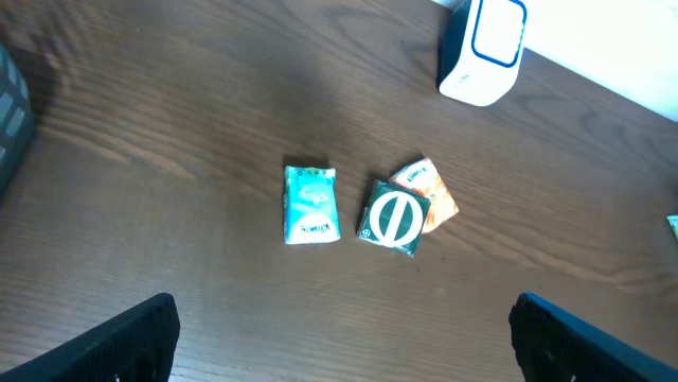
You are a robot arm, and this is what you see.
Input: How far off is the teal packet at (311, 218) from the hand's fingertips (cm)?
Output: The teal packet at (311, 218) sits 23.6 centimeters from the gripper's fingertips.
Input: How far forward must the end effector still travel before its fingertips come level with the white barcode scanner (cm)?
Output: Projected onto the approach axis, the distance from the fingertips to the white barcode scanner comes to 38.1 centimeters.
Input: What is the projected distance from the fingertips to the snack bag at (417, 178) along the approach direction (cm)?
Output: To be level with the snack bag at (417, 178), the gripper must still advance 28.5 centimeters.
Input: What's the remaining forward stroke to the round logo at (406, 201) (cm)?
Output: The forward distance from the fingertips along the tool axis to the round logo at (406, 201) is 24.8 centimeters.
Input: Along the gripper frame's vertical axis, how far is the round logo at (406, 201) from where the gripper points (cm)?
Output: The TCP, moving up or down in the tool frame to center on the round logo at (406, 201), needs to go 9.5 centimeters down.
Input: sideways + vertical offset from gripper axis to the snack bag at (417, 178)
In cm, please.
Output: The alignment correction needed for the snack bag at (417, 178) in gripper coordinates is 8.5 centimeters right and 8.6 centimeters down.
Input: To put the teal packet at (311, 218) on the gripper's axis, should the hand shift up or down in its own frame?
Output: In the gripper frame, pointing straight at the teal packet at (311, 218) requires the gripper to move down.
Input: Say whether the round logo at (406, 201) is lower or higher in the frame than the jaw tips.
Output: The round logo at (406, 201) is higher in the frame.
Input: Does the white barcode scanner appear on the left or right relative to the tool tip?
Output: To grasp the white barcode scanner, the jaws have to slide right.
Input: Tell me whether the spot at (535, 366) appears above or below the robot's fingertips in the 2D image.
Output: In the 2D image, the spot at (535, 366) is below the robot's fingertips.
